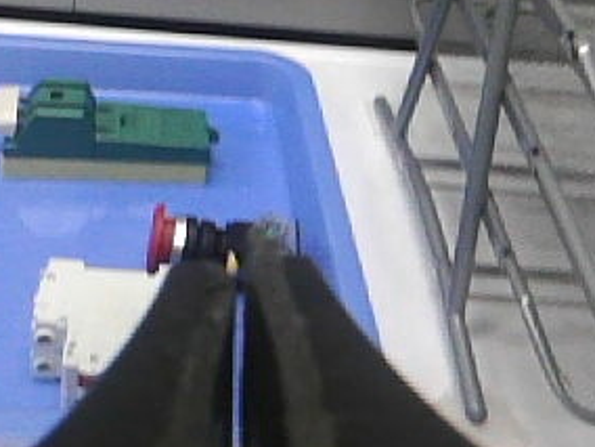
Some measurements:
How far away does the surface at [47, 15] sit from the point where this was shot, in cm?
73.7
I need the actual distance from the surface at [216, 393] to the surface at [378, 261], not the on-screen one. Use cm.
49.6
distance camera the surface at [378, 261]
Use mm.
588
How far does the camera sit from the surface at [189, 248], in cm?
51.9
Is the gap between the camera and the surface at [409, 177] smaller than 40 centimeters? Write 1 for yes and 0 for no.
0
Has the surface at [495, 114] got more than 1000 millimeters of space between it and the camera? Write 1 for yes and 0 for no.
0
